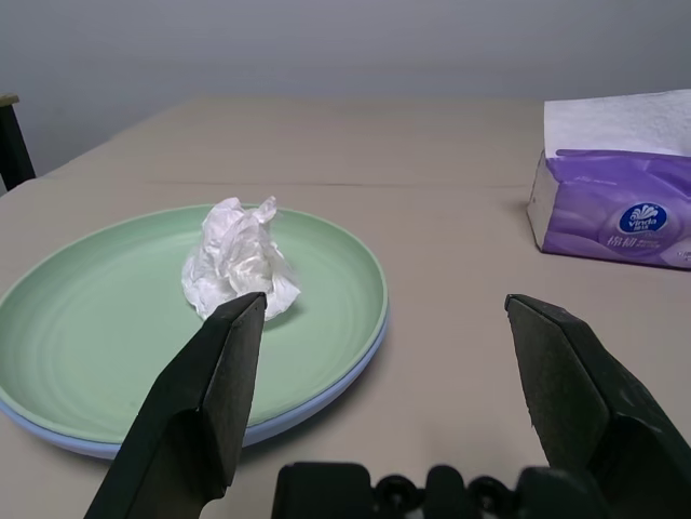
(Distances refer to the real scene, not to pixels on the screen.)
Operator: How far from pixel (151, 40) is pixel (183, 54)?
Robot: 9.8 cm.
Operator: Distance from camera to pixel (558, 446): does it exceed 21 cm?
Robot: No.
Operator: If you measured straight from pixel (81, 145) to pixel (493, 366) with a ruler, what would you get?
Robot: 164.5 cm.
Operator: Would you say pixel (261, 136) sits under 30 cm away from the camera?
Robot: No.
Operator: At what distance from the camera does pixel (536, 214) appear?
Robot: 35.2 cm.
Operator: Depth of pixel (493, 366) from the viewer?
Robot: 21.5 cm.
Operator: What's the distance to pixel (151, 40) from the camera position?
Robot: 129.0 cm.
